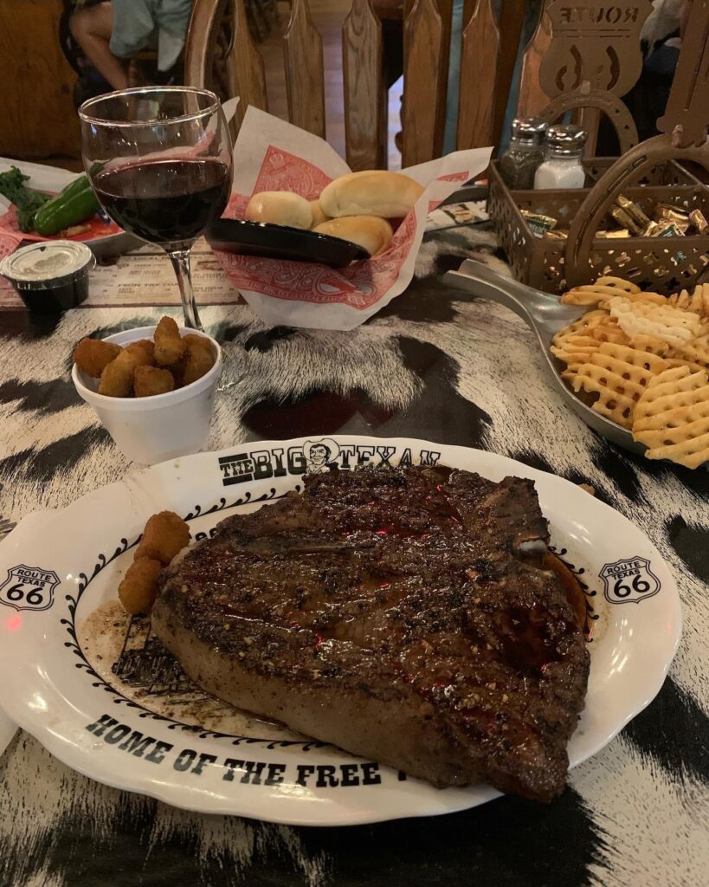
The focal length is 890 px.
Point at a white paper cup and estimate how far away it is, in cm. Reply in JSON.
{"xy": [157, 411], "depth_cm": 55.1}
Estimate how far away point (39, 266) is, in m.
0.75
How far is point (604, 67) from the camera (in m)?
0.84
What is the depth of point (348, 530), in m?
0.48
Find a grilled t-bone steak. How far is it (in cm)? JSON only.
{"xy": [389, 624], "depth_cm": 43.0}
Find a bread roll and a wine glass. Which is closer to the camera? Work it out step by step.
Bread roll: at (370, 194), depth: about 79.1 cm
Wine glass: at (160, 168), depth: about 60.2 cm
Compare the depths: 60.2 < 79.1
Answer: wine glass
